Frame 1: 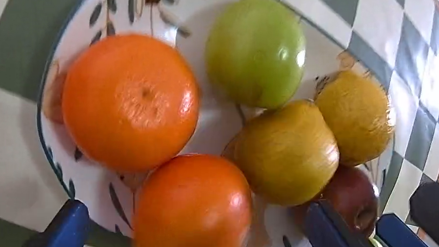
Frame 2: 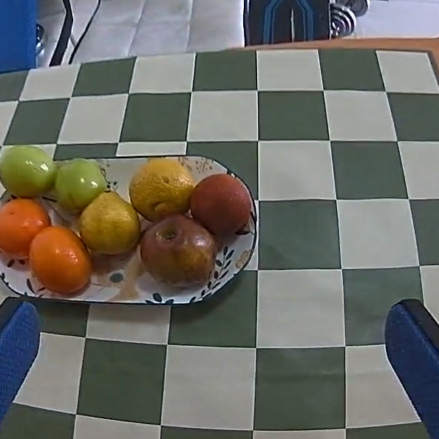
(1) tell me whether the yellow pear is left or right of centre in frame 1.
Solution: Right
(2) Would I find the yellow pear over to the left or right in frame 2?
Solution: Left
